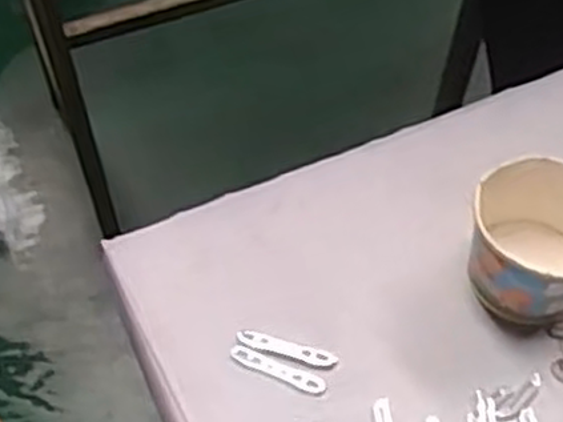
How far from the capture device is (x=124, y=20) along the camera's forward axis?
4.904ft

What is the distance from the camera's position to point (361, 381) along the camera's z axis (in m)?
0.62

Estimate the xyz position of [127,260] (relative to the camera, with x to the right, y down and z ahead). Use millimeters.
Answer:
(-113, 36, 680)

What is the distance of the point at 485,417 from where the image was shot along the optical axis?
598mm

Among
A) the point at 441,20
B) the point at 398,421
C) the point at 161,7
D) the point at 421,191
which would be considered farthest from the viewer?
the point at 441,20

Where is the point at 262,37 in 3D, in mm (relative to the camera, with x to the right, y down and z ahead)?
(-36, -331, 1805)

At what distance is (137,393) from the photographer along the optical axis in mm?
1509

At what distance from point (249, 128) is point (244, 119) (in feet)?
0.07

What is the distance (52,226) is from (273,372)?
45.14 inches

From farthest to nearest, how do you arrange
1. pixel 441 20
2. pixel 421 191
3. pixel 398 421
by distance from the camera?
1. pixel 441 20
2. pixel 421 191
3. pixel 398 421

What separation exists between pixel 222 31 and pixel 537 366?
1302 millimetres

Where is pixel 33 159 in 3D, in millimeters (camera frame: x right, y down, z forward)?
(-473, -99, 1777)

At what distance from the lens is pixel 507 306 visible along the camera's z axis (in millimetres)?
623

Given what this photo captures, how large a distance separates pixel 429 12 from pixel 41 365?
932 mm

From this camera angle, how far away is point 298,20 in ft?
5.87

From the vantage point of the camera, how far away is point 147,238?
2.248ft

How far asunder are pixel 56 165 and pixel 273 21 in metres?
0.49

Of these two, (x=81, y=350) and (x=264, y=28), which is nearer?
(x=81, y=350)

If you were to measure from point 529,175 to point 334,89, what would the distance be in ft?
3.98

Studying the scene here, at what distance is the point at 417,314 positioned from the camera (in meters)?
0.65

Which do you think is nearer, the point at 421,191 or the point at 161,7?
the point at 421,191

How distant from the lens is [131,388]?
1514 mm

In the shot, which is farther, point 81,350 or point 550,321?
point 81,350
